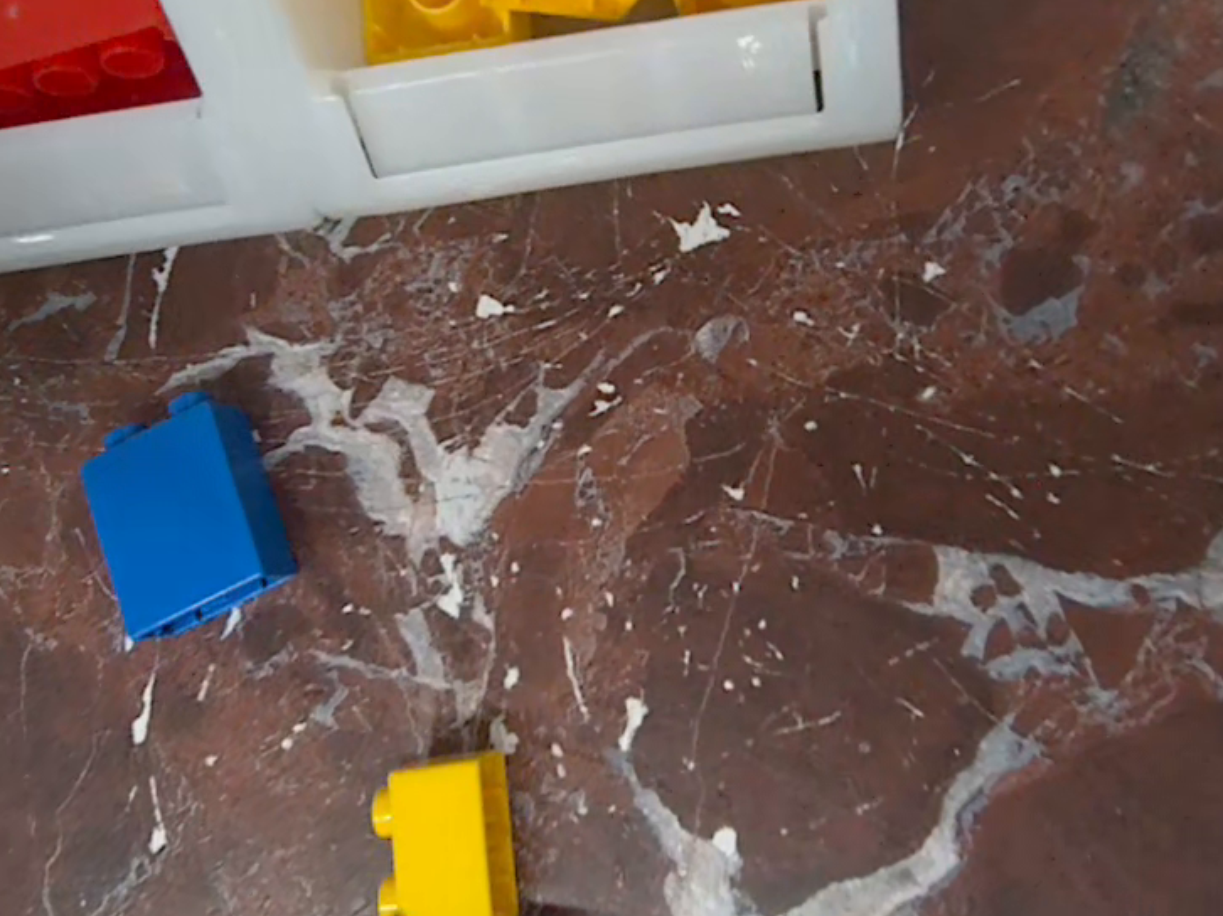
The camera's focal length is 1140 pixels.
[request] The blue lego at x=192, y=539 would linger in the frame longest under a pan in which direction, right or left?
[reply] left
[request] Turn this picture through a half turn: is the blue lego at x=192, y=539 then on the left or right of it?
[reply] right
